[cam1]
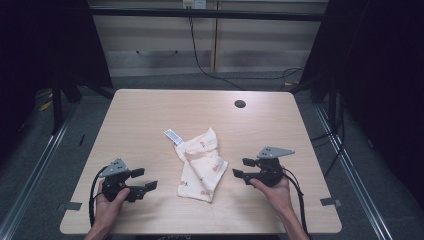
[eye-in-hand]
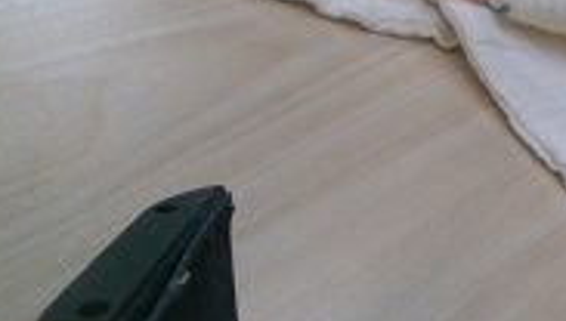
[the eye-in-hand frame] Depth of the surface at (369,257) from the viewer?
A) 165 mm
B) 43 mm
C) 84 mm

A)

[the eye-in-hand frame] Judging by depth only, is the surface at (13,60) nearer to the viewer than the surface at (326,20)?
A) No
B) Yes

B)

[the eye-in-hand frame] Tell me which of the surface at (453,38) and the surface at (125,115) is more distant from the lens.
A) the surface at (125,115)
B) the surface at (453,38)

B)

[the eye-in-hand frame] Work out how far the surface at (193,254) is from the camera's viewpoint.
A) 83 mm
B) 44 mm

A)

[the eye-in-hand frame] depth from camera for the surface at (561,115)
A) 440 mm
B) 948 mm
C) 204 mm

C)

